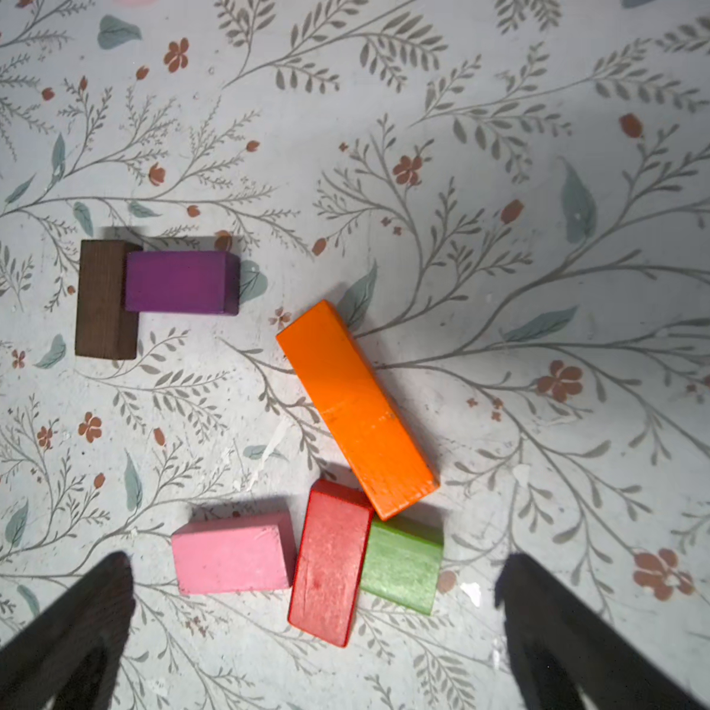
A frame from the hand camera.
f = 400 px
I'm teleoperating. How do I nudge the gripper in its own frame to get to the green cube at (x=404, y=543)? Right by 3.3 centimeters / down by 5.4 centimeters / forward by 5.2 centimeters.
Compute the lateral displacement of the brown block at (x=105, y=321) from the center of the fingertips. Left by 11.8 centimeters.
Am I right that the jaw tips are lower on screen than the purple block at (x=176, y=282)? Yes.
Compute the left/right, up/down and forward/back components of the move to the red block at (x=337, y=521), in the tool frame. Right by 0.6 centimeters / down by 5.4 centimeters / forward by 6.3 centimeters.
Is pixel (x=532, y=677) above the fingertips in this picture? No.
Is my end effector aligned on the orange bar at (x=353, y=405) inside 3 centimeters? Yes.
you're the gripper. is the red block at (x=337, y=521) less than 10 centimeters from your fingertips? Yes.
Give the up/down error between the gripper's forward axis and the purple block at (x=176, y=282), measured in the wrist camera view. Up by 2.6 centimeters.
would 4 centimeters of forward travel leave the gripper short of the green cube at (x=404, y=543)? Yes.
